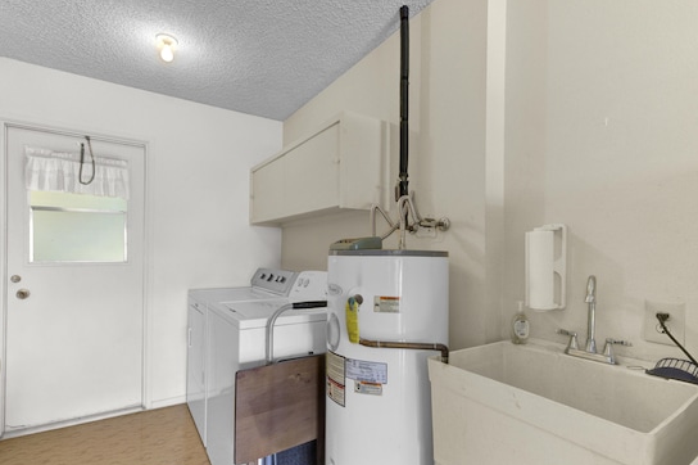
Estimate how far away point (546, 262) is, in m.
1.20
